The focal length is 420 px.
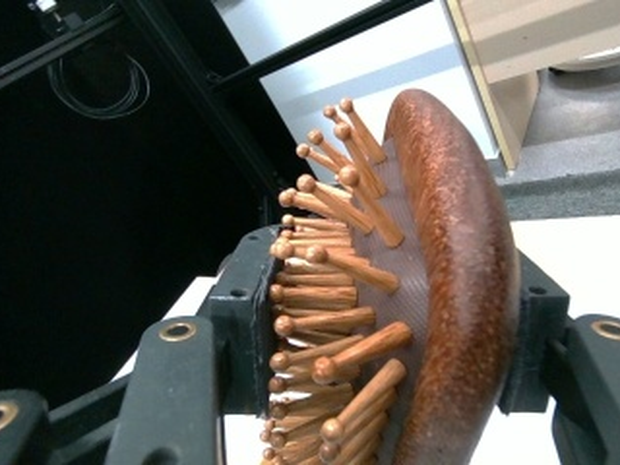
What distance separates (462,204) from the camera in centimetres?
6.4

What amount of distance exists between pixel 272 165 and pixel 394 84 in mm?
500

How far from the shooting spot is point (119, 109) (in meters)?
1.34

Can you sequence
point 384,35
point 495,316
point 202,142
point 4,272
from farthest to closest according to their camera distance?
point 202,142 → point 384,35 → point 4,272 → point 495,316

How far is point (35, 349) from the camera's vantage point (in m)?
1.19

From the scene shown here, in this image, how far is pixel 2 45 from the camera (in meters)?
1.14

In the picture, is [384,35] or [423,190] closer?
[423,190]

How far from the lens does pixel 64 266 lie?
49.04 inches

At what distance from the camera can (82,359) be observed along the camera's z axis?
1.28m

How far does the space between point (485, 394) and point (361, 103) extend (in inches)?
58.99

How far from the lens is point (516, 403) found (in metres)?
0.08

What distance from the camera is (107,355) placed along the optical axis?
4.354ft

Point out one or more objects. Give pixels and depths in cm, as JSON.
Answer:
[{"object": "brush", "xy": [452, 270], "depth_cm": 6.1}]

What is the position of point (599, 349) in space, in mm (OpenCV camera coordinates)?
(46, 19, 64)

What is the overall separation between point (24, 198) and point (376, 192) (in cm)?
134.5

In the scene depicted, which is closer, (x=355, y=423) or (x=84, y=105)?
(x=355, y=423)

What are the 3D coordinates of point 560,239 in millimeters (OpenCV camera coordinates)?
(201, 5, 325)

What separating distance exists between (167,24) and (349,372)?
1.44 m
